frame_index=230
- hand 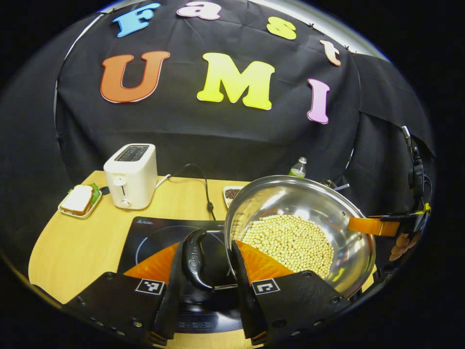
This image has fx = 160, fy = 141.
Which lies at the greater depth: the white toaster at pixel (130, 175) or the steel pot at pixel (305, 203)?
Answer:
the white toaster
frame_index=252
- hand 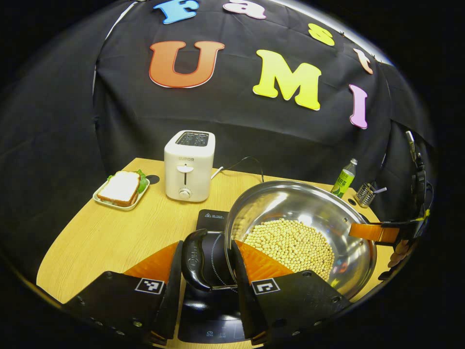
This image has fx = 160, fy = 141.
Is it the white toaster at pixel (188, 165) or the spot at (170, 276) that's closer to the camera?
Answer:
the spot at (170, 276)
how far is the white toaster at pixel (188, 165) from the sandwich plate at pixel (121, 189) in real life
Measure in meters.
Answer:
0.189m
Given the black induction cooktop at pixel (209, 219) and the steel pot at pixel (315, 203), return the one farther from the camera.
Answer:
the black induction cooktop
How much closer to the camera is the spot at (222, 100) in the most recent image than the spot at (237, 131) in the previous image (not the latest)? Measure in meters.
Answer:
0.114m
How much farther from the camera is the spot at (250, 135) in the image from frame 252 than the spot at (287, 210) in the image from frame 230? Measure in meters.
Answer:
0.383m
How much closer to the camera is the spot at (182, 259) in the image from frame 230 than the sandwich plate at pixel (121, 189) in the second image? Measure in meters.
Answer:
0.208m
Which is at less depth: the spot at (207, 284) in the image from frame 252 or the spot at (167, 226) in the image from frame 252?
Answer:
the spot at (207, 284) in the image from frame 252
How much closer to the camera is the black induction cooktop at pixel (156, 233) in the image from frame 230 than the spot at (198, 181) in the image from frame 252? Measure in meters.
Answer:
0.069m
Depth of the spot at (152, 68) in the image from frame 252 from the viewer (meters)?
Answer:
0.422m
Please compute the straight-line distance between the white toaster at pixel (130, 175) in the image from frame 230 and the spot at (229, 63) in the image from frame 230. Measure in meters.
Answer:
0.638m
